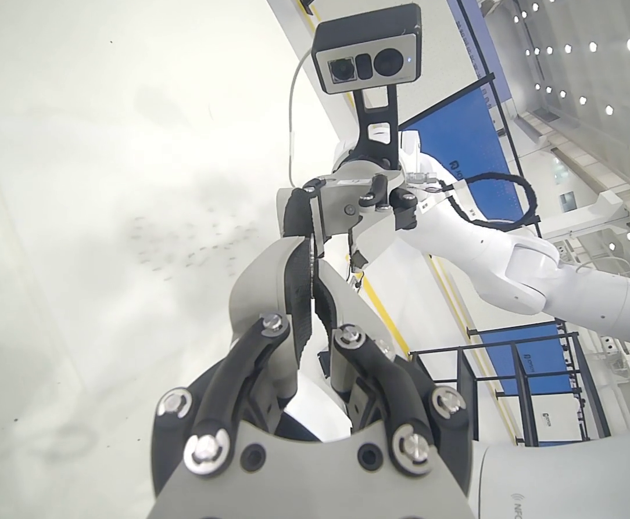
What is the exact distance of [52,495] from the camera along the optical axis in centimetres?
15.3

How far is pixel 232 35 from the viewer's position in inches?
16.38

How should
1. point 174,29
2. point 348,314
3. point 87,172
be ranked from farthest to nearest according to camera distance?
point 174,29
point 87,172
point 348,314

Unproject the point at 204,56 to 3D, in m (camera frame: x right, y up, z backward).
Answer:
(-0.144, 0.265, -0.358)

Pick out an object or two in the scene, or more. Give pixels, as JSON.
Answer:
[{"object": "small silver key", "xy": [311, 248]}]

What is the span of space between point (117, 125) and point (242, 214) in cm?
14.6

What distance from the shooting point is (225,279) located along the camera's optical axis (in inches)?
11.77

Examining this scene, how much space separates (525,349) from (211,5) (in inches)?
205.74

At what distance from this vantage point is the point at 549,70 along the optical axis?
526.2 centimetres

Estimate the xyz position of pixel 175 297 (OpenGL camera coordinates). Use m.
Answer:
(-0.126, -0.035, -0.251)

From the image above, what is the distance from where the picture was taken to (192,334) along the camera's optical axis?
25.6 cm

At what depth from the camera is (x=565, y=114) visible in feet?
17.646

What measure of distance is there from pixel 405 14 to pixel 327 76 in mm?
58

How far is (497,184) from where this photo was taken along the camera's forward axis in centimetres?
280.9

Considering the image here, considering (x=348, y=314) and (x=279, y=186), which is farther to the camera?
(x=279, y=186)

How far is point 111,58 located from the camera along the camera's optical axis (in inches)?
10.10

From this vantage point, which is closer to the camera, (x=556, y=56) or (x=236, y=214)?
(x=236, y=214)

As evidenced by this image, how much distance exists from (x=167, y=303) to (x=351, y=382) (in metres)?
0.210
